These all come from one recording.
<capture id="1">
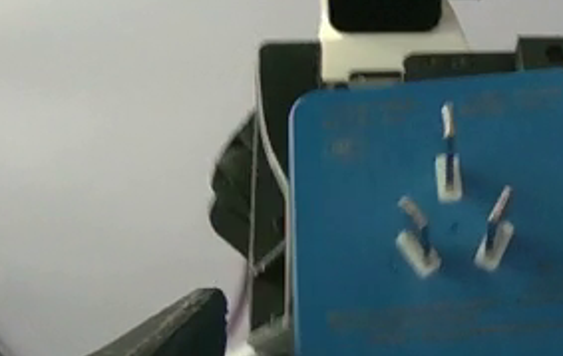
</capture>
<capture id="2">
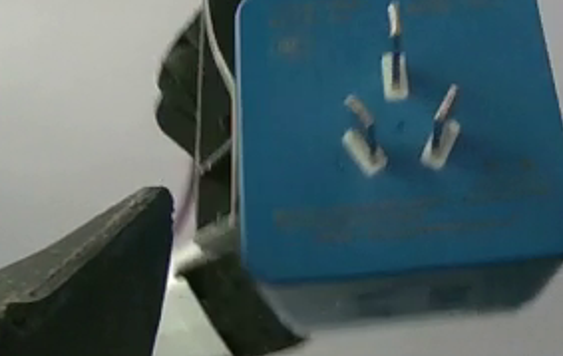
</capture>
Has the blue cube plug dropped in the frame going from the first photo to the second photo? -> No.
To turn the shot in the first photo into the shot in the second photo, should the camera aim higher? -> No.
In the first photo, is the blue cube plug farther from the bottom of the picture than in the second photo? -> No.
